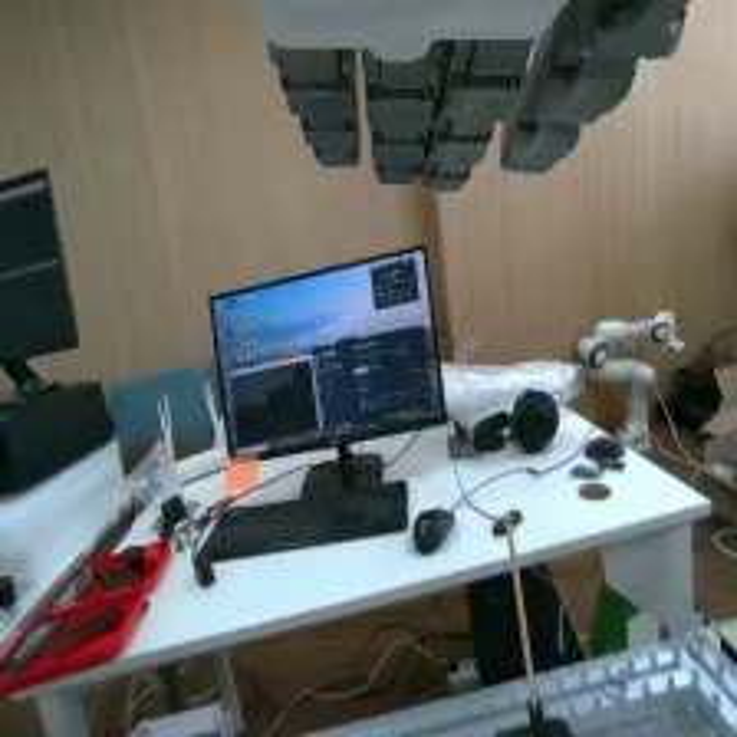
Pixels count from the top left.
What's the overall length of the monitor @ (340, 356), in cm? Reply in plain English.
Tip to tip, the monitor @ (340, 356) measures about 52.7 cm.

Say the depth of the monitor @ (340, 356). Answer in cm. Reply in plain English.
The estimated depth of the monitor @ (340, 356) from the camera is 106.7 cm.

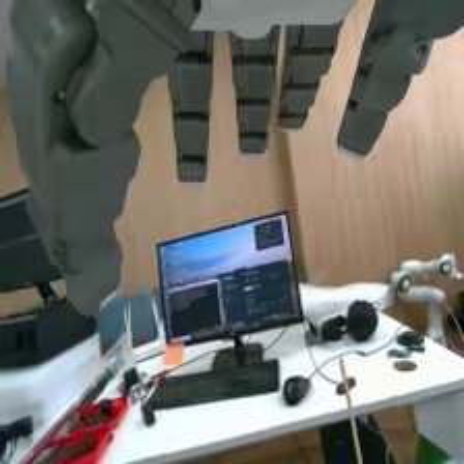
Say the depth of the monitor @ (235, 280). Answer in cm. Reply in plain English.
The estimated depth of the monitor @ (235, 280) from the camera is 108.2 cm.

